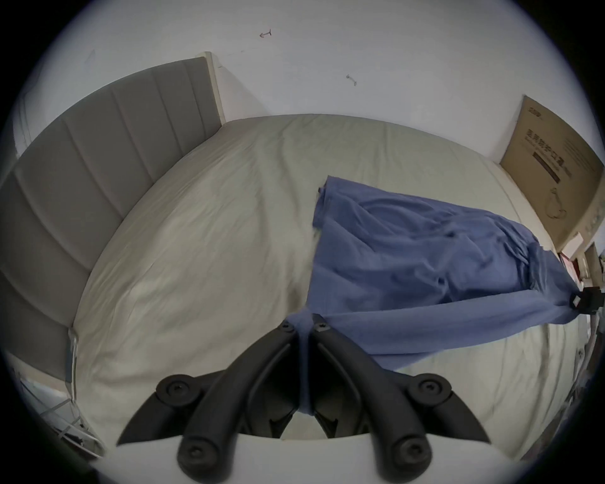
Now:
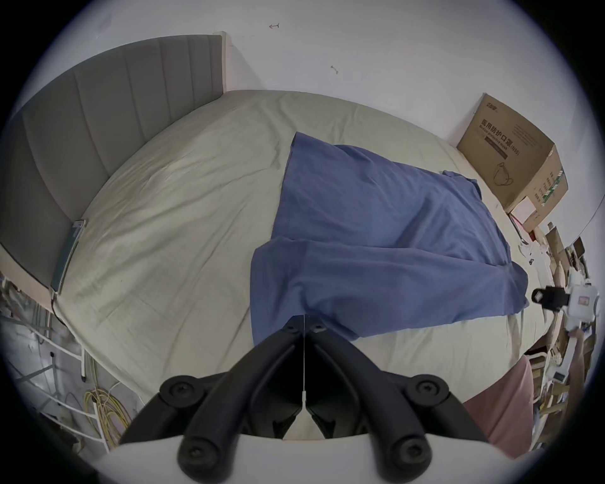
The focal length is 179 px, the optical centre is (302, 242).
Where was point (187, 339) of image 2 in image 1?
out of view
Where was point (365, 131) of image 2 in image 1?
[407, 181]
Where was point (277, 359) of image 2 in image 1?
on the gripper
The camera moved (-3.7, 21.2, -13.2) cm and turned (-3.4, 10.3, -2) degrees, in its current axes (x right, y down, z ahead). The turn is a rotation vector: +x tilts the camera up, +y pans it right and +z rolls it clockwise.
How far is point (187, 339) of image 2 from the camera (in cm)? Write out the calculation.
In image 1: out of view, so can't triangulate
Depth by eye ≈ 13.8 cm
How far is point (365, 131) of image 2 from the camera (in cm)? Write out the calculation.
In image 1: (407, 181)
Lens distortion: too large to triangulate
Depth by eye ≈ 47.7 cm
